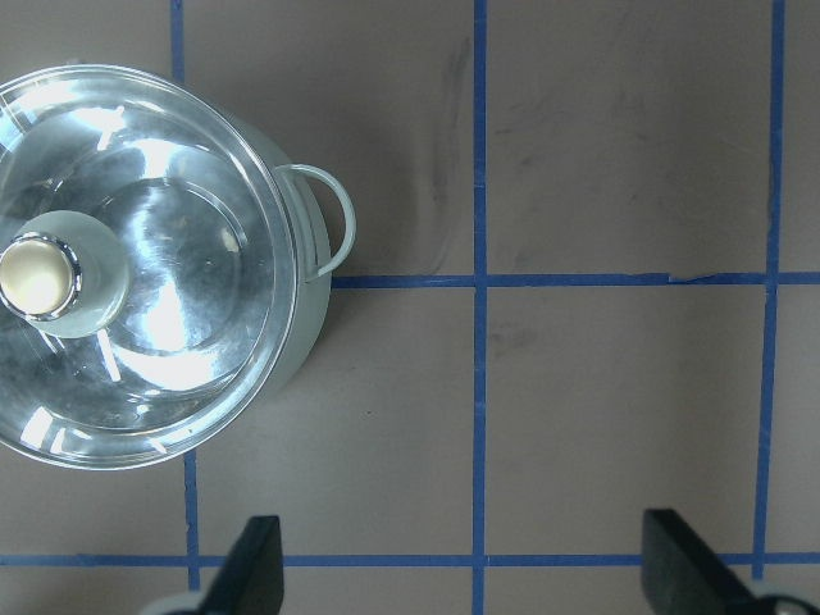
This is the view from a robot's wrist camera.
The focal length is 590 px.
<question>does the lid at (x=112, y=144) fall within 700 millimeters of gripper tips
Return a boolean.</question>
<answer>True</answer>
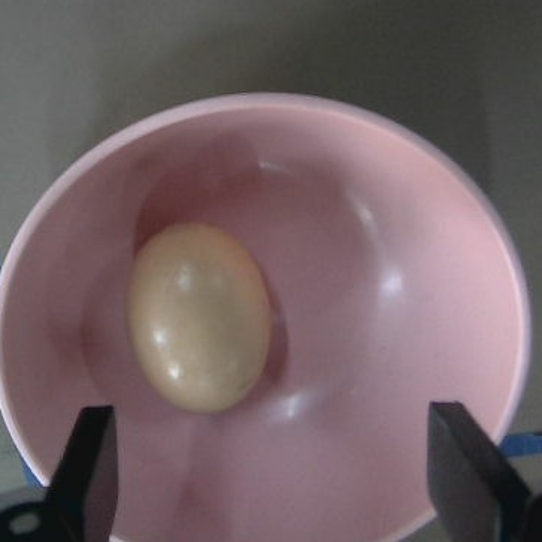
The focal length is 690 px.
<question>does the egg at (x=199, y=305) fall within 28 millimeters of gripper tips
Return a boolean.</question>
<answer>False</answer>
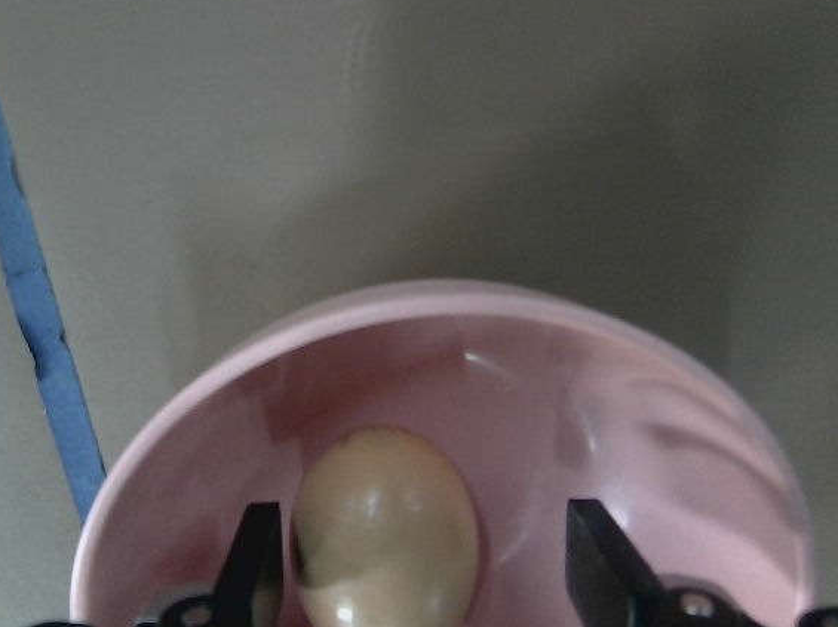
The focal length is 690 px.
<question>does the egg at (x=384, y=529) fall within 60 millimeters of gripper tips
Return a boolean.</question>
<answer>True</answer>
